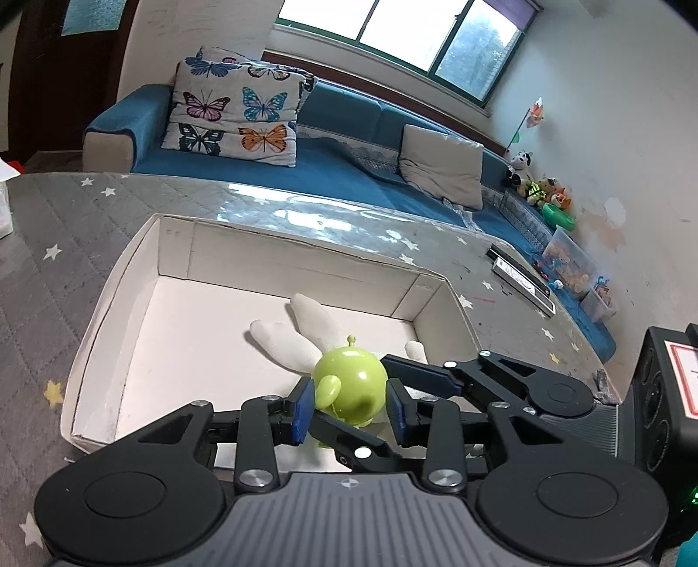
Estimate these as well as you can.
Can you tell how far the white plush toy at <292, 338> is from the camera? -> roughly 0.251 meters
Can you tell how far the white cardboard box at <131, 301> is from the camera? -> roughly 0.196 meters
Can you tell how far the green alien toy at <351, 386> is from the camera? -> roughly 0.152 meters
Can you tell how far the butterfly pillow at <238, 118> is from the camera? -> roughly 1.165 meters
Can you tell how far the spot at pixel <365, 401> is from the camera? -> roughly 0.151 meters
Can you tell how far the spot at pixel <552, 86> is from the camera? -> roughly 1.791 meters
